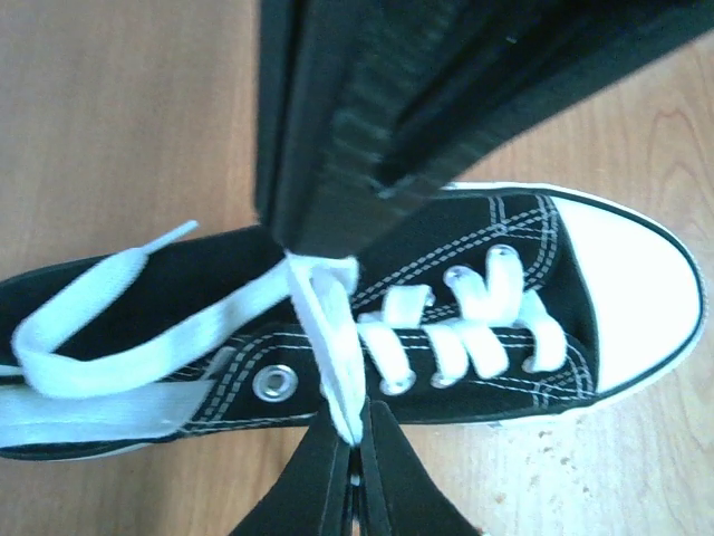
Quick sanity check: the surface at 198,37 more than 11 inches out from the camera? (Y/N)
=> N
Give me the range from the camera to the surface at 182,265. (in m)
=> Around 0.139 metres.
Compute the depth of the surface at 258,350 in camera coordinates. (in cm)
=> Maybe 10.7 centimetres.
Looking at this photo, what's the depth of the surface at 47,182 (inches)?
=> Roughly 6.6 inches from the viewpoint.
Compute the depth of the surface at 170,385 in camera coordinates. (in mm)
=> I'd say 111 millimetres.
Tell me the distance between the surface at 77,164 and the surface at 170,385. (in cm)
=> Close to 11.2 centimetres.
